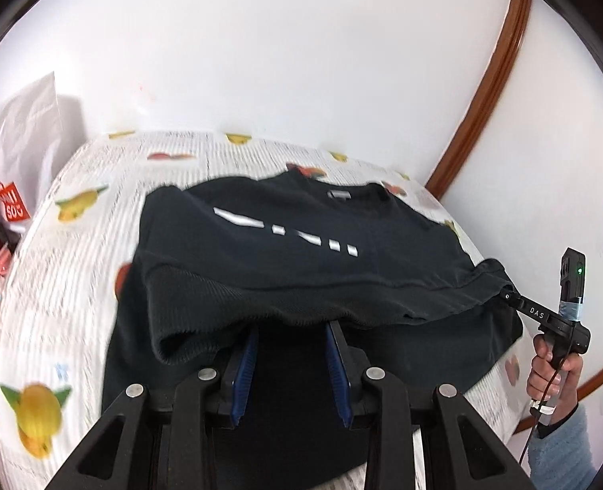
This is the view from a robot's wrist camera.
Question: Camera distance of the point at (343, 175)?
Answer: It's 0.494 m away.

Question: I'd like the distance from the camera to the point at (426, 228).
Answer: Its depth is about 0.421 m.

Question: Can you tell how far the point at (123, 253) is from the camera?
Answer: Somewhere near 0.194 m.

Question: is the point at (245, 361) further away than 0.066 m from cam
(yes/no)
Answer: yes

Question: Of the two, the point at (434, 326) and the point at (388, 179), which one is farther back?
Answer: Probably the point at (388, 179).

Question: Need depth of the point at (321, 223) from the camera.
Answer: About 0.310 m from the camera.

